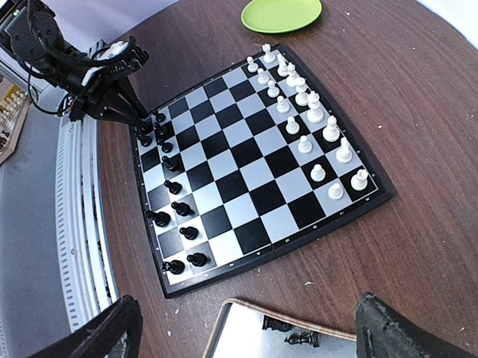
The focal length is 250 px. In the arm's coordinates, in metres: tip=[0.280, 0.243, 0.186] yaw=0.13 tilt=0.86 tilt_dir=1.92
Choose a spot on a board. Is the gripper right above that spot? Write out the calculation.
Board: at (252, 197)
Going straight down, the gripper lands at: (288, 293)
Gap right in the image ≈ -0.032 m
Gap up in the image ≈ 0.106 m
Image right, in the arm's axes = (cos(yaw), sin(yaw)) = (cos(0.13), sin(0.13)) = (0.992, 0.130)
Image up, in the arm's axes = (-sin(yaw), cos(yaw)) = (-0.130, 0.992)
Move = gap right × image right + gap up × image up = -0.032 × (0.992, 0.130) + 0.106 × (-0.130, 0.992) = (-0.046, 0.101) m
Goal = tip + move = (0.280, 0.243) + (-0.046, 0.101) = (0.234, 0.344) m
Length of the move = √((-0.046)² + 0.101²) = 0.111 m
Lined up (within 0.02 m)? 0.111 ≥ 0.02, so no
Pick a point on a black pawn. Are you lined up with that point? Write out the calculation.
Black pawn: at (198, 259)
Going straight down, the gripper lands at: (288, 293)
Gap right in the image ≈ -0.092 m
Gap up in the image ≈ 0.039 m
Image right, in the arm's axes = (cos(yaw), sin(yaw)) = (cos(0.13), sin(0.13)) = (0.992, 0.130)
Image up, in the arm's axes = (-sin(yaw), cos(yaw)) = (-0.130, 0.992)
Move = gap right × image right + gap up × image up = -0.092 × (0.992, 0.130) + 0.039 × (-0.130, 0.992) = (-0.096, 0.027) m
Goal = tip + move = (0.280, 0.243) + (-0.096, 0.027) = (0.184, 0.270) m
Length of the move = √((-0.096)² + 0.027²) = 0.100 m
Lined up (within 0.02 m)? 0.100 ≥ 0.02, so no
